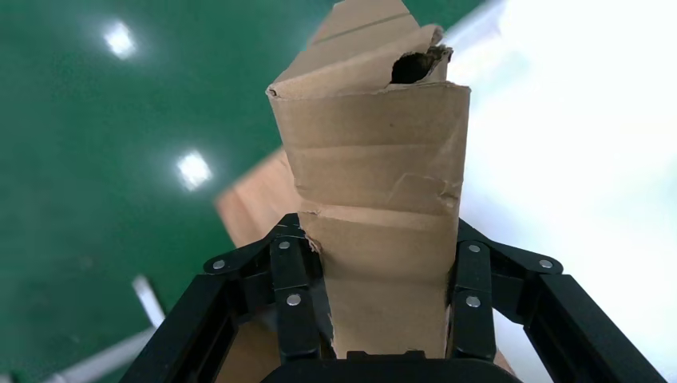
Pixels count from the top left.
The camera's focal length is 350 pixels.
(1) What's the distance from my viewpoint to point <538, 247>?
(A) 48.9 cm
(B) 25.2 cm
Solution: A
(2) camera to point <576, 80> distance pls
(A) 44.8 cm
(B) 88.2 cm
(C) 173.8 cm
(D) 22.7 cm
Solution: A
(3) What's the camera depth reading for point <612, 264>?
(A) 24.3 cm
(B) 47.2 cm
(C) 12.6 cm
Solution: B
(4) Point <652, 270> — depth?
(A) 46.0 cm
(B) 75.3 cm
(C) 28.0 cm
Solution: A
